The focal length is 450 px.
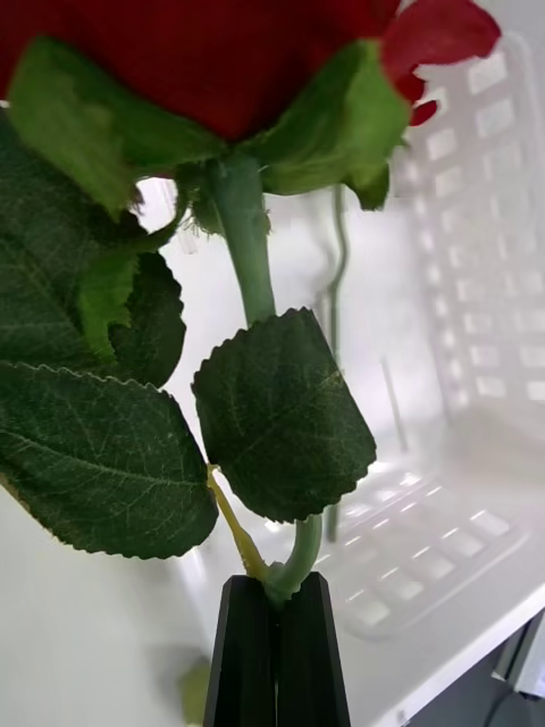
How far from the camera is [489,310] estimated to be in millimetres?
311

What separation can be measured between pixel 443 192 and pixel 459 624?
26.7 centimetres

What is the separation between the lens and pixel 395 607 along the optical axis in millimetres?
253

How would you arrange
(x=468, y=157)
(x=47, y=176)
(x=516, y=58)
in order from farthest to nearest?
(x=468, y=157), (x=516, y=58), (x=47, y=176)

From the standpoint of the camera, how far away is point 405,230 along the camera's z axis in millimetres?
319

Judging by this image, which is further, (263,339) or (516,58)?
(516,58)

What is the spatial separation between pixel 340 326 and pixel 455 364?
0.106 meters

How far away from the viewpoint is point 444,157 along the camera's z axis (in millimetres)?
297

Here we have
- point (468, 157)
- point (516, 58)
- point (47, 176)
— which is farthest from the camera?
point (468, 157)

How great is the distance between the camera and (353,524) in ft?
1.037

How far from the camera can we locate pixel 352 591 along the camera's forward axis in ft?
0.891

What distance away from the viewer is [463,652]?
218mm

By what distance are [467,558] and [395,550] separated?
44 millimetres

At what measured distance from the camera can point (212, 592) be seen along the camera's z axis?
0.288m

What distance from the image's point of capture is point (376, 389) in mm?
319

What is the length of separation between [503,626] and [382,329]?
0.616 ft

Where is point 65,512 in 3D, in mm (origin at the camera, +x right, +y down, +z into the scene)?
(-36, 26, 78)

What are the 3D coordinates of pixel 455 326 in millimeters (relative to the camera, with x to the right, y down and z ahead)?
(143, -29, 336)

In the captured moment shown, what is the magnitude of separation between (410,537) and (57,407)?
11.20 inches

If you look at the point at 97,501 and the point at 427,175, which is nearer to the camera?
the point at 97,501

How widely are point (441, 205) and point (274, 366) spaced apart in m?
0.281

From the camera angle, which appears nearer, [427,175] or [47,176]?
[47,176]

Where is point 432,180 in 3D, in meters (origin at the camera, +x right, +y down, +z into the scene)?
(0.116, -0.129, 0.310)
